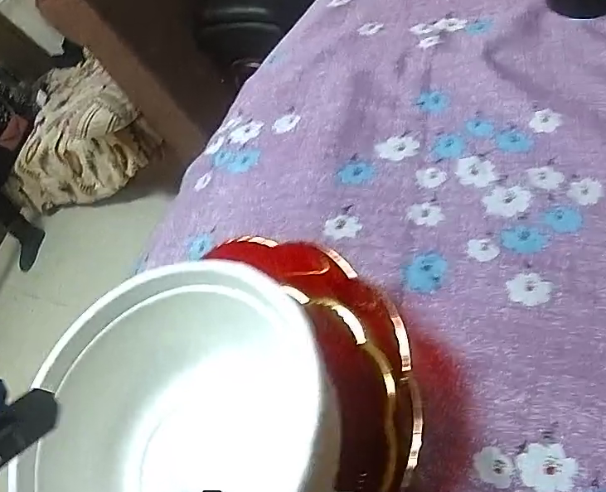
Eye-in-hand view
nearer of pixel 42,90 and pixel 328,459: pixel 328,459
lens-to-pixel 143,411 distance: 22.7 centimeters
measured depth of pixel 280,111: 39.1 centimeters
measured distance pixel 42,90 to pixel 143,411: 274.0 centimeters
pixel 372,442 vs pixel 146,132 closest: pixel 372,442
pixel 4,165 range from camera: 217.0 centimeters
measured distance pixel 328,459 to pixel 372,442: 4.7 centimeters
